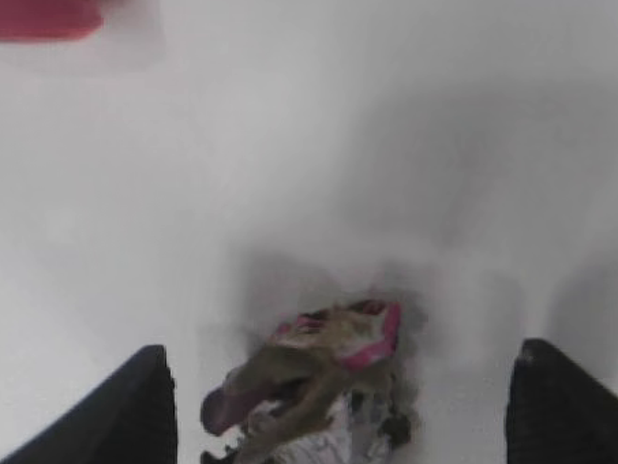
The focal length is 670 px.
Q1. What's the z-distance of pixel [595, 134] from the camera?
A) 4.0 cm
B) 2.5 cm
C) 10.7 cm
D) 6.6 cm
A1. C) 10.7 cm

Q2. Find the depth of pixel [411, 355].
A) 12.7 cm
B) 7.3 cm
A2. A) 12.7 cm

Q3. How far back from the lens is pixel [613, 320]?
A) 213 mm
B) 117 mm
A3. B) 117 mm

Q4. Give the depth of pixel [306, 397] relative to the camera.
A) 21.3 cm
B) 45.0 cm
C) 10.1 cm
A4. C) 10.1 cm

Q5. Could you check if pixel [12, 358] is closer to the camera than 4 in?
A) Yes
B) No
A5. B) No

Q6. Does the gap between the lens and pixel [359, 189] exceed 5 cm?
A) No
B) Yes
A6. B) Yes

